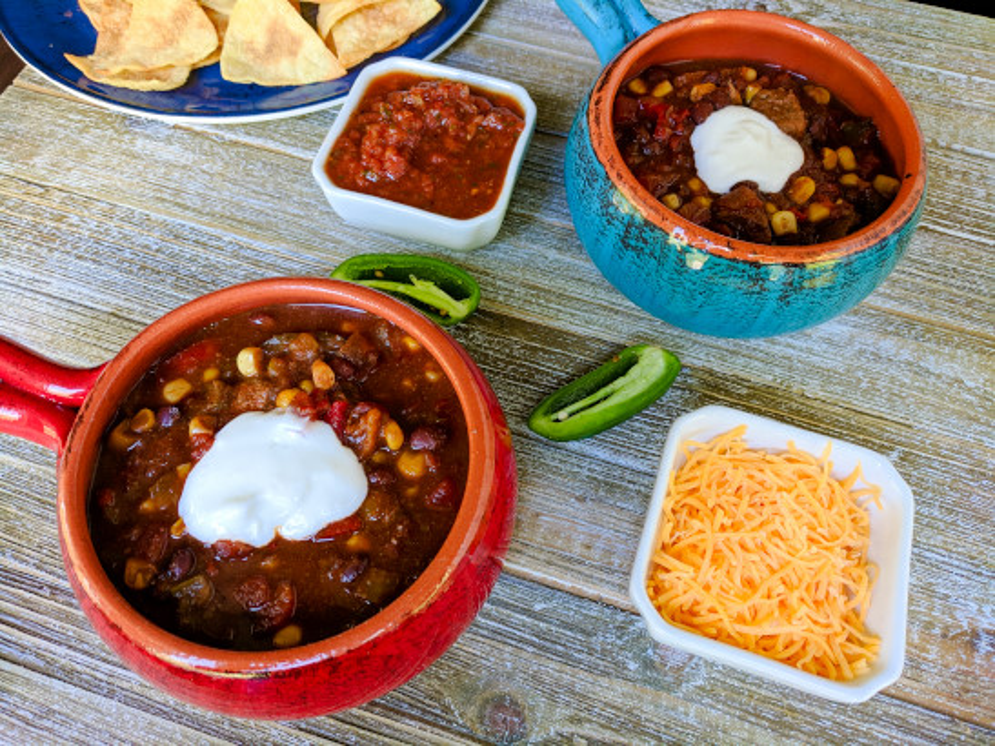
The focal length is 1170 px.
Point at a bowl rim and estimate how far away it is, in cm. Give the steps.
Position in the image: (166, 342)
Edges: (60, 535), (486, 404)
Size in the image = sqrt((486 - 60)**2 + (535 - 404)**2) = 446 px
Real size ~ 13.3 cm
Distance from the camera = focal length * real size / size in the image = 1170 * 13.3 / 446 = 34.9 cm
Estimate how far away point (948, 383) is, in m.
0.458
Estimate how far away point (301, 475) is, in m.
0.351
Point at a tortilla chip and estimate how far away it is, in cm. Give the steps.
Position in the image: (133, 77)
Edges: (66, 57), (186, 80)
Size in the image = sqrt((186 - 66)**2 + (80 - 57)**2) = 122 px
Real size ~ 5.4 cm
Distance from the camera = focal length * real size / size in the image = 1170 * 5.4 / 122 = 51.8 cm
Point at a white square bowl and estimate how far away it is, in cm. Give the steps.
Position in the image: (877, 552)
Edges: (670, 432), (903, 657)
Size in the image = sqrt((903 - 670)**2 + (657 - 432)**2) = 324 px
Real size ~ 10.9 cm
Distance from the camera = focal length * real size / size in the image = 1170 * 10.9 / 324 = 39.4 cm
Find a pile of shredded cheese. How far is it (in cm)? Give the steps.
Position in the image: (768, 555)
Edges: (683, 446), (868, 665)
Size in the image = sqrt((868 - 683)**2 + (665 - 446)**2) = 287 px
Real size ~ 9.7 cm
Distance from the camera = focal length * real size / size in the image = 1170 * 9.7 / 287 = 39.5 cm
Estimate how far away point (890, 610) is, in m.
0.381
